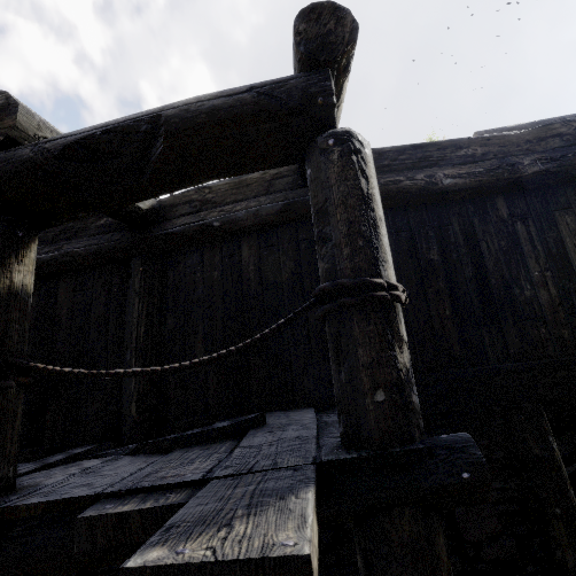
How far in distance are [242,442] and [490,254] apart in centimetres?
354

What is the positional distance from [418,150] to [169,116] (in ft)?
11.4

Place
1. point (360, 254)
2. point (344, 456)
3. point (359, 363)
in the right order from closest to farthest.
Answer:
point (344, 456) < point (359, 363) < point (360, 254)

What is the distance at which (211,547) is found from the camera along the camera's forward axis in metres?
0.97

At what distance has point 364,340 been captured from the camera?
1.84 metres

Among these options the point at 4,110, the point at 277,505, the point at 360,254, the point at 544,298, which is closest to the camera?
the point at 277,505

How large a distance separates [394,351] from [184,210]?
377 cm

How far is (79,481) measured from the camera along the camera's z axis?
203 cm

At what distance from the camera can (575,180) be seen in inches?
174

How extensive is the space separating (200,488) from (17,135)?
260 centimetres

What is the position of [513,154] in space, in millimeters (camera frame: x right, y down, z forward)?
(2791, -1640, 4601)

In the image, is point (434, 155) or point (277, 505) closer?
point (277, 505)

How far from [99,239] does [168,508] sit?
13.4ft

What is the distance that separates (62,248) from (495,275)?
5233mm

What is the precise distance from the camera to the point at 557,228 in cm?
426

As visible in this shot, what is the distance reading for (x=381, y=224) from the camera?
2.14 m

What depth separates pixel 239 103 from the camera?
2.29 m

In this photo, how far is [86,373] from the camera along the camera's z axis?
2123 mm

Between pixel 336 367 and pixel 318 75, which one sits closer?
pixel 336 367

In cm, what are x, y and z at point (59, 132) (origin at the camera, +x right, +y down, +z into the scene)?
(-178, -120, 302)

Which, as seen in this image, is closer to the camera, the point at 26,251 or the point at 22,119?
the point at 26,251

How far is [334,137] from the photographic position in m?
2.19

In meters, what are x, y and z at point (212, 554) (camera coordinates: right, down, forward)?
(-0.20, 0.71, 0.93)
